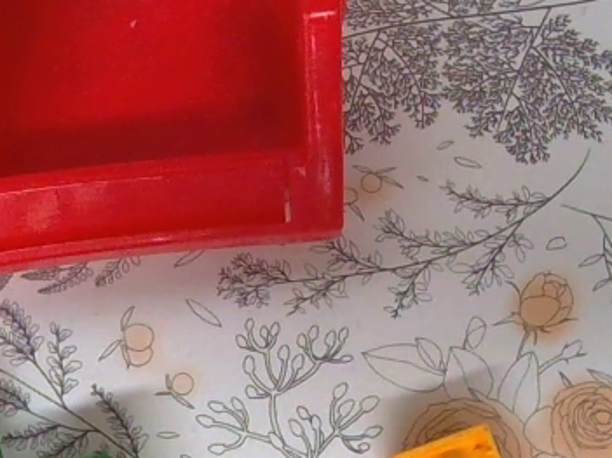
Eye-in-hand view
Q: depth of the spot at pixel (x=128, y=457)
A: Depth: 0.203m.
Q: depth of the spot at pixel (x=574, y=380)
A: Depth: 0.212m.
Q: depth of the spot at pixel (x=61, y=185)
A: Depth: 0.177m.
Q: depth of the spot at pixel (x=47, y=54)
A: Depth: 0.233m.
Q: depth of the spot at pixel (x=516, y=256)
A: Depth: 0.222m.
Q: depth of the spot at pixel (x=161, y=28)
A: Depth: 0.237m.
